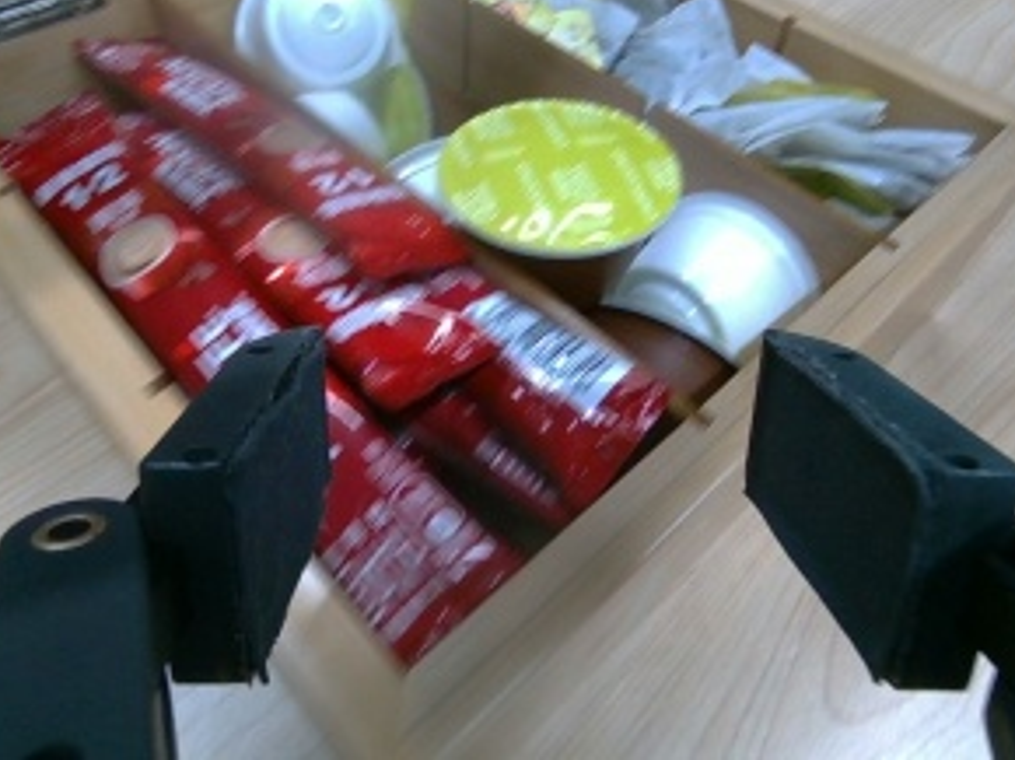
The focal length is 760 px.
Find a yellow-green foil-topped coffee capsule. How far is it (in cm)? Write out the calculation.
Pixel: (561, 173)
Opposite edges: (442, 178), (680, 178)
Size in pixels = 680 - 442 = 238 px
Physical size ≈ 5.1 cm
Depth = focal length * physical size / size in pixels = 760 * 5.1 / 238 = 16.3 cm
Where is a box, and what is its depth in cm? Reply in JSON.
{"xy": [904, 267], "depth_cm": 16.4}
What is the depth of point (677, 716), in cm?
17.6
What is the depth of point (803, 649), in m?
0.186
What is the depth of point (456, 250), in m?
0.158
